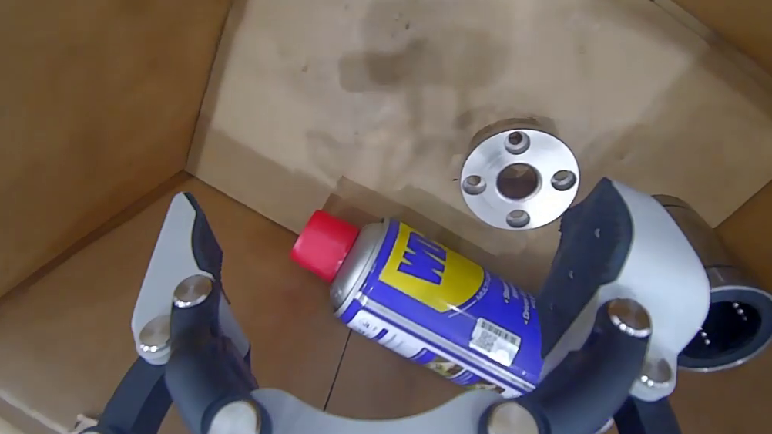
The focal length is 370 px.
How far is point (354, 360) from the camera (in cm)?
21.0
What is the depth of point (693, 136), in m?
0.184
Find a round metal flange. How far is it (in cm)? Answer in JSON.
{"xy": [521, 180], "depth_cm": 20.3}
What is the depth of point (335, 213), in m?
0.246
